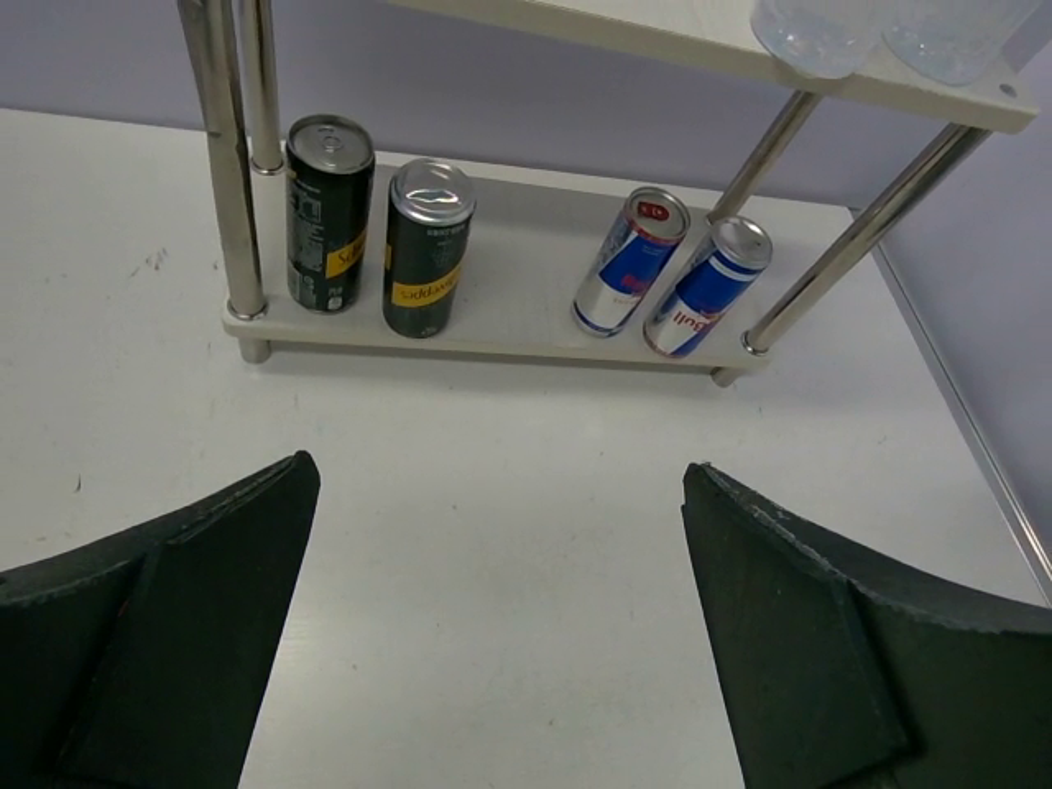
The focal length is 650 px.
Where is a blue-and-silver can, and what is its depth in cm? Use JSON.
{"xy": [732, 255], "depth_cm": 47.9}
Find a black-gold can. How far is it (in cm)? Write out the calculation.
Location: (429, 196)
Endpoints: (387, 245), (464, 253)
Size in pixels = √((464 - 387)² + (253 - 245)²) = 77 px
Physical size ≈ 5.2 cm
Distance = focal length × physical size / size in pixels = 650 × 5.2 / 77 = 43.9 cm
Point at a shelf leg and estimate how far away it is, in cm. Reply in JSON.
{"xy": [959, 140], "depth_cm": 41.1}
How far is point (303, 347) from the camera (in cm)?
56.4
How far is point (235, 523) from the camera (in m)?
0.109
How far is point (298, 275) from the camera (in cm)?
47.7
